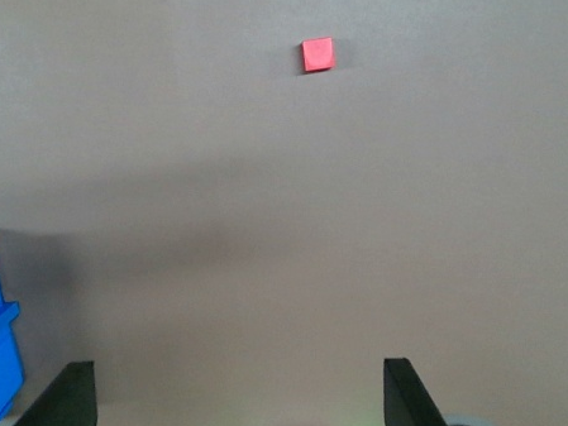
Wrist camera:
deeper object, the spot at (345, 340) vs the spot at (438, 30) ... The spot at (345, 340).
measured distance the spot at (19, 346) to the red cube located at (319, 53) ... 0.585 m.
which farther the spot at (220, 425) or the red cube located at (319, 53) ... The spot at (220, 425).
the spot at (308, 22) z-depth ... 0.594 m.
the spot at (308, 22) to the spot at (438, 30) dist ... 0.162 m.
